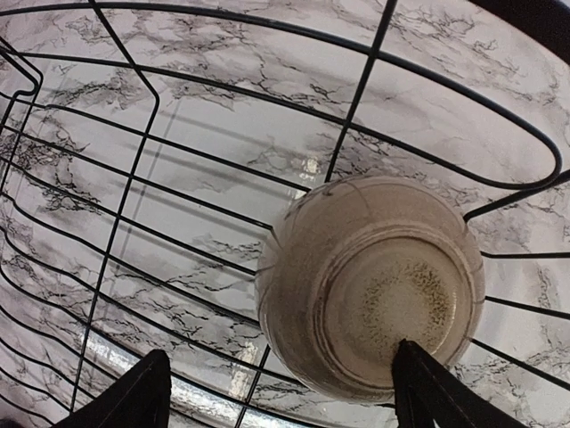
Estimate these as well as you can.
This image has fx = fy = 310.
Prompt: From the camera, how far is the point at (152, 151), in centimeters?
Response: Its depth is about 20.1 centimeters.

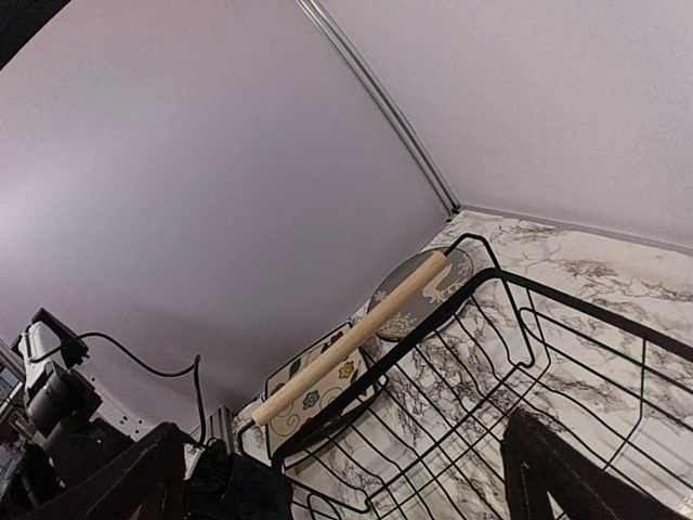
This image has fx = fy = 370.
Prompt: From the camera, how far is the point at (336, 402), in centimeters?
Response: Its depth is about 35.2 centimeters.

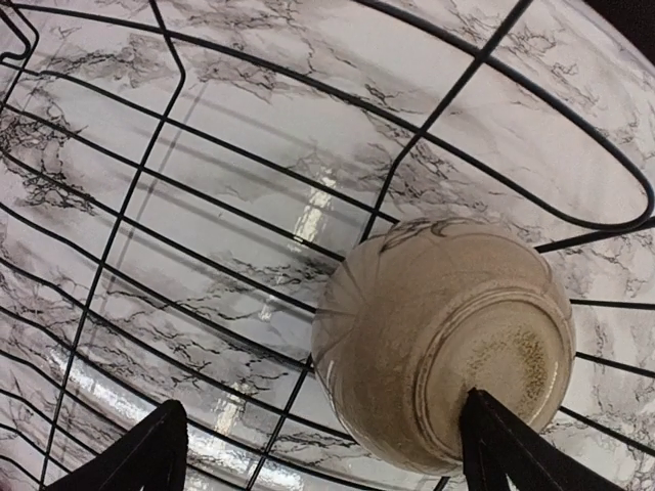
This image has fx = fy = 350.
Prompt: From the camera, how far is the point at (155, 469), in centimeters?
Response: Its depth is about 7.3 centimeters.

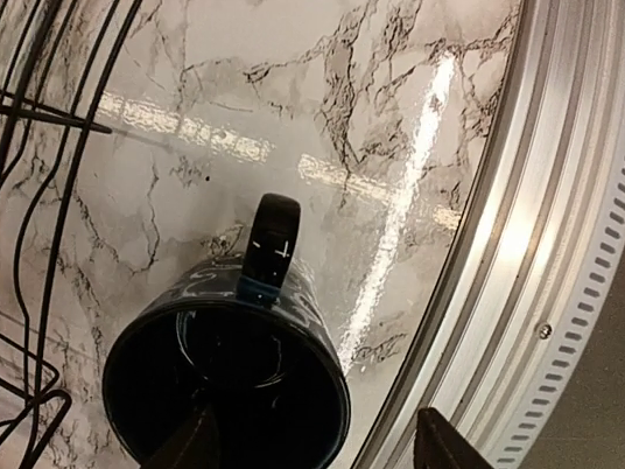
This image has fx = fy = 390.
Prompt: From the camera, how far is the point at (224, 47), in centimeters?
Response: Its depth is about 18.1 centimeters.

